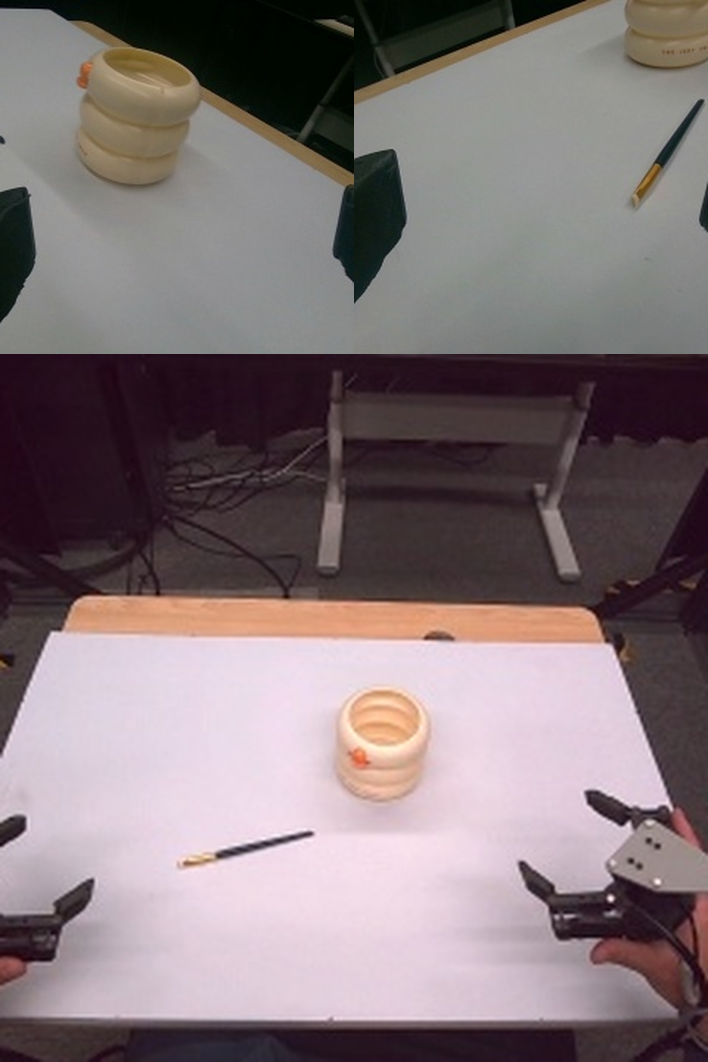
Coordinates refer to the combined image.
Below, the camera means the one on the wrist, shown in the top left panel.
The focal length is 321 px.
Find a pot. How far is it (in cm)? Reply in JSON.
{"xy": [137, 115], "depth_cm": 25.1}
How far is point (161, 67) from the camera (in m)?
0.31
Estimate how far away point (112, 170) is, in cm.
28.3
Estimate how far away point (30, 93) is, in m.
0.38
